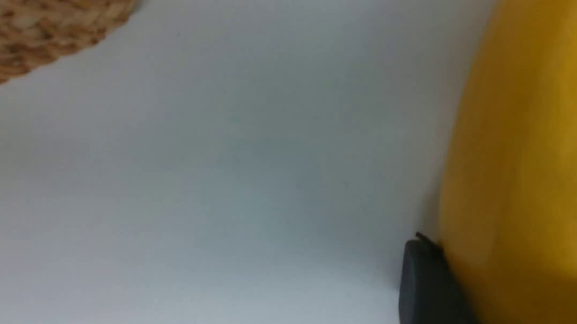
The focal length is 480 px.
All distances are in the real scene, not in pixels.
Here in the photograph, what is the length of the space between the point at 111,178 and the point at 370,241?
0.07m

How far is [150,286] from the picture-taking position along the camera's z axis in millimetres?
131

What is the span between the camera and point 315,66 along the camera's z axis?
0.12m

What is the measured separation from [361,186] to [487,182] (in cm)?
3.9

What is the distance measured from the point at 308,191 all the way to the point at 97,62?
0.06 meters

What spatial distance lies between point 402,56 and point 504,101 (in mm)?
36

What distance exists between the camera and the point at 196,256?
0.13 metres

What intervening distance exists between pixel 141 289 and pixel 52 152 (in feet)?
0.14

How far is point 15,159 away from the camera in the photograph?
0.13 metres

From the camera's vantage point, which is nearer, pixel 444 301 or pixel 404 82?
pixel 444 301

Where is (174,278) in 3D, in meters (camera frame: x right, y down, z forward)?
(-0.030, 0.031, 0.129)

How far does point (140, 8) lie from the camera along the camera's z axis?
0.12 m

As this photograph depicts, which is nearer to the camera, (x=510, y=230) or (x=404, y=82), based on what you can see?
(x=510, y=230)

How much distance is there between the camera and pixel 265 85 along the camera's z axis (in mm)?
121

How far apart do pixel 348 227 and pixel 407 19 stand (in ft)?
0.17

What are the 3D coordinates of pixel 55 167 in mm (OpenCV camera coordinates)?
(-61, 1, 130)

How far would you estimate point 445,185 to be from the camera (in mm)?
99

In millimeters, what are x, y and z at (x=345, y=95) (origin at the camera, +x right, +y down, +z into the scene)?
(14, -17, 119)

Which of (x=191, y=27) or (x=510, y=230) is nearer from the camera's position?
(x=510, y=230)

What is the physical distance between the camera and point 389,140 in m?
0.12

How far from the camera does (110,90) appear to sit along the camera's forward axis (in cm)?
12.6
